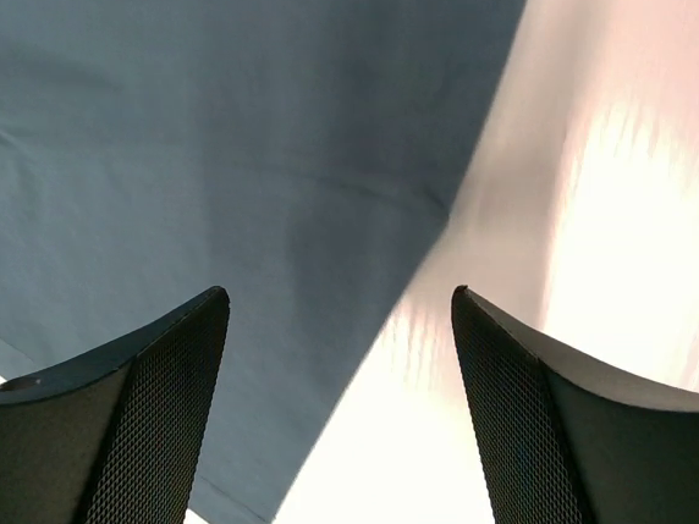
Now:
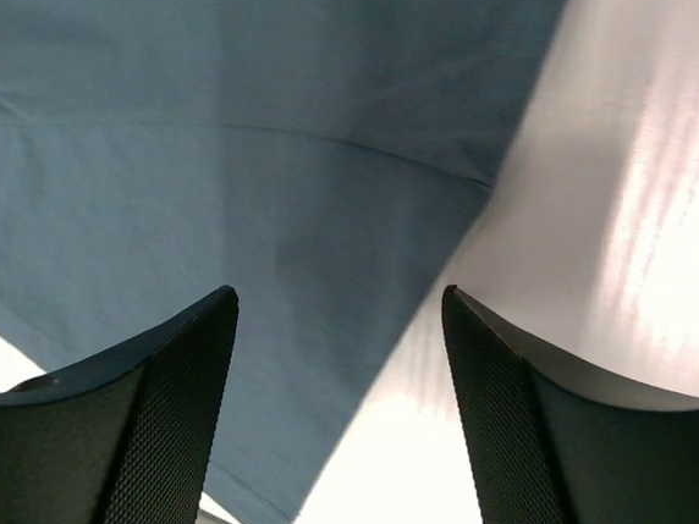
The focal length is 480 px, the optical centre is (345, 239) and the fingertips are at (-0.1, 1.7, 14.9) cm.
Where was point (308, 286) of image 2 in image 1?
[290, 302]
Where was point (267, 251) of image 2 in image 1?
[253, 273]
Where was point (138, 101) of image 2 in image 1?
[136, 137]
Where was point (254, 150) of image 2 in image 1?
[244, 183]
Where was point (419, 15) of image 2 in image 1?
[390, 77]
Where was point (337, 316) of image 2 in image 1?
[316, 329]
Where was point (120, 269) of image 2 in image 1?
[108, 290]
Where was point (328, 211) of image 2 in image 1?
[309, 237]
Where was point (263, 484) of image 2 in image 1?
[242, 491]
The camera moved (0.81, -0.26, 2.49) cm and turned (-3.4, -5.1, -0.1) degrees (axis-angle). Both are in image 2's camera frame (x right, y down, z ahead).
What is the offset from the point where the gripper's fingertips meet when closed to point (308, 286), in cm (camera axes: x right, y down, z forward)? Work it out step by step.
Match in image 1: (290, 302)
Lens distortion: small
Corrected for the turn = (290, 302) rotated by (3.4, 5.1, 0.1) degrees = (333, 273)
Parallax in x = 333 - 308 = 25 px
Pixels from centre = 333 - 345 = -12 px
Depth = (focal length · move right - pixels from centre · move ahead) / parallax = (480 · 0.81 - (-12) · 2.49) / 25 = (388.8 - (-29.88)) / 25 = 418.68 / 25 = 16.7 cm
Right of the camera = (x - centre x) · depth / focal length = (308 - 345) · 16.7 / 480 = -1.3 cm
Down from the camera = (y - centre y) · depth / focal length = (286 - 239) · 16.7 / 480 = 1.6 cm
Offset = (right, down, depth) - fingertips = (-1.3, 1.6, 16.7) - (-0.1, 1.7, 14.9) = (-1.2, -0.1, 1.8) cm
Is that point where the fingertips would close? maybe
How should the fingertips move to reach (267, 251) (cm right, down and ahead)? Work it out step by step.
Match in image 1: (253, 273)
Lens distortion: small
Corrected for the turn = (253, 273) rotated by (3.4, 5.1, 0.1) degrees = (297, 244)
Parallax in x = 297 - 267 = 30 px
Pixels from centre = 297 - 345 = -48 px
Depth = (focal length · move right - pixels from centre · move ahead) / parallax = (480 · 0.81 - (-48) · 2.49) / 30 = (388.8 - (-119.52)) / 30 = 508.32 / 30 = 16.9 cm
Right of the camera = (x - centre x) · depth / focal length = (267 - 345) · 16.9 / 480 = -2.7 cm
Down from the camera = (y - centre y) · depth / focal length = (251 - 239) · 16.9 / 480 = 0.4 cm
Offset = (right, down, depth) - fingertips = (-2.7, 0.4, 16.9) - (-0.1, 1.7, 14.9) = (-2.6, -1.3, 2.0) cm
Is that point where the fingertips would close? no
